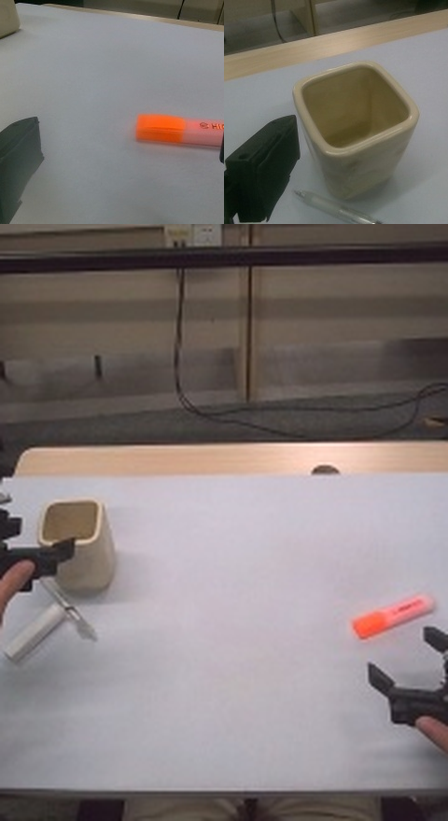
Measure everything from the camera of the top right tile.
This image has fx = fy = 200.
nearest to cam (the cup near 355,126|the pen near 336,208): The pen.
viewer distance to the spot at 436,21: 18.3 inches.
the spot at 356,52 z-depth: 14.2 inches.
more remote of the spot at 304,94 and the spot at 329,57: The spot at 329,57.
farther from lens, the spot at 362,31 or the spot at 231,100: The spot at 362,31.
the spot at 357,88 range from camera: 7.7 inches.
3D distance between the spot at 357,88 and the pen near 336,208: 4.8 inches.
